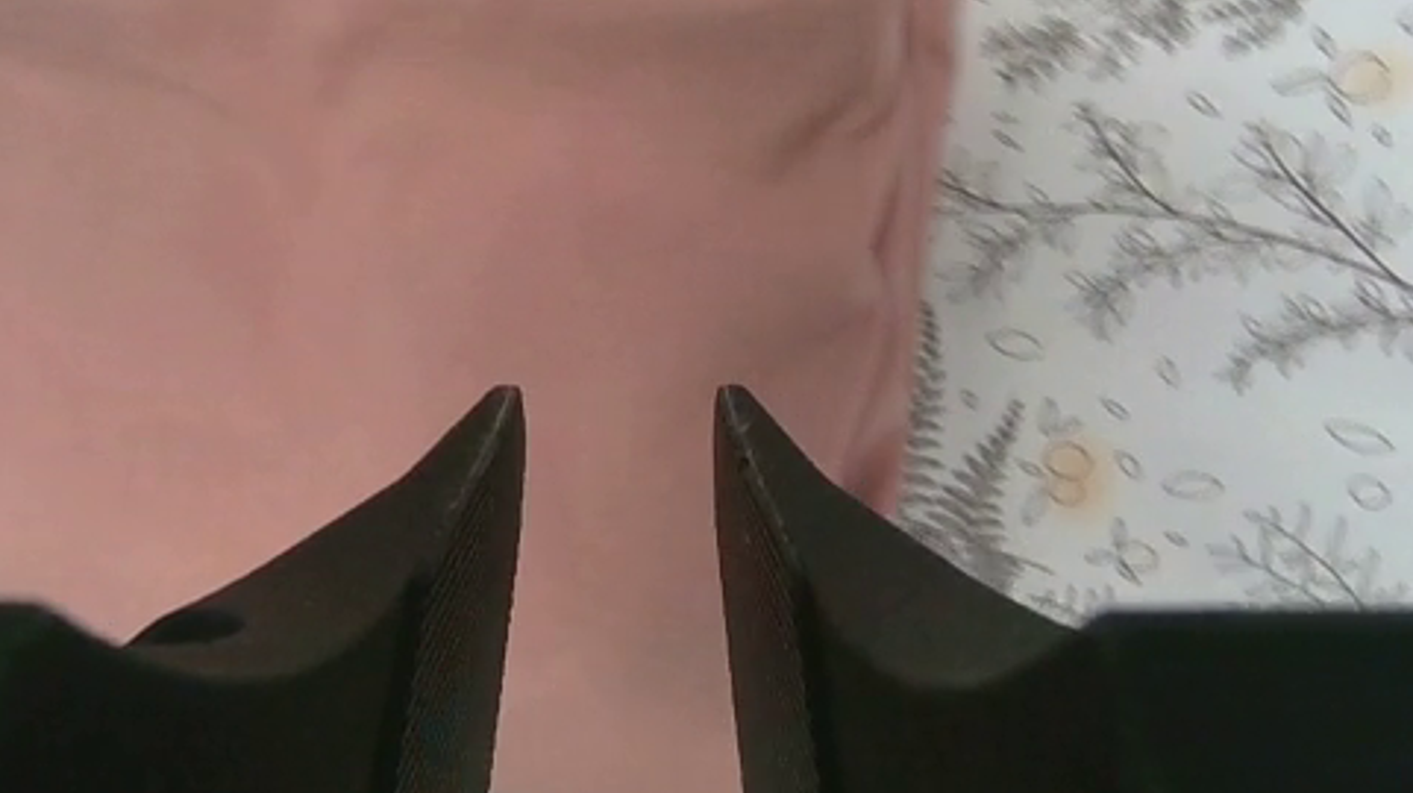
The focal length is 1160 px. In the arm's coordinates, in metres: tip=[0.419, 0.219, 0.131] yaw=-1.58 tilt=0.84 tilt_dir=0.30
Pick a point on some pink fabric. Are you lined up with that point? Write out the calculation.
Pink fabric: at (315, 160)
Going straight down, the gripper lands at: (757, 328)
Gap right in the image ≈ -0.101 m
Gap up in the image ≈ 0.032 m
Image right, in the arm's axes = (cos(yaw), sin(yaw)) = (cos(-1.58), sin(-1.58)) = (-0.009, -1.000)
Image up, in the arm's axes = (-sin(yaw), cos(yaw)) = (1.000, -0.009)
Move = gap right × image right + gap up × image up = -0.101 × (-0.009, -1.000) + 0.032 × (1.000, -0.009) = (0.033, 0.101) m
Target = tip + move = (0.419, 0.219) + (0.033, 0.101) = (0.452, 0.320) m
Distance to move = √(0.033² + 0.101²) = 0.106 m
Lined up (within 0.02 m)? 0.106 ≥ 0.02, so no
